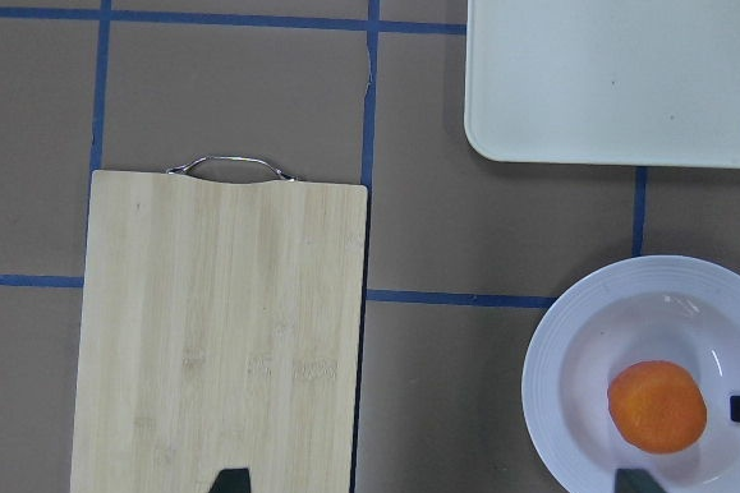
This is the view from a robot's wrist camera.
### If the plate at x=681, y=310 were dragged vertically to the bottom of the photo, would the bottom-left quarter contain it?
no

### Suppose two grippers wait at opposite side edges of the image. Which one, right or left, has the shorter reach to the plate at x=681, y=310?
right

### Should the operator aim the camera further left or right to frame the orange at x=656, y=400 in the middle?
right

